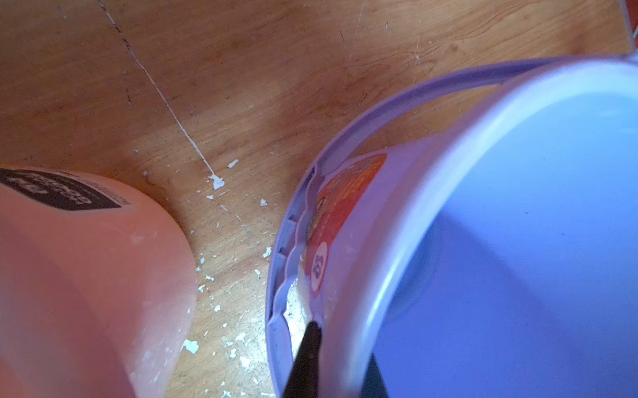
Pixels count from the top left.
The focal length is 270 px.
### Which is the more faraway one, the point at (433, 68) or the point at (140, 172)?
point at (433, 68)

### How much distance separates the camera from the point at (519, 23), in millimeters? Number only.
292

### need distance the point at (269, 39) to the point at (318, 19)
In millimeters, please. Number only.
52

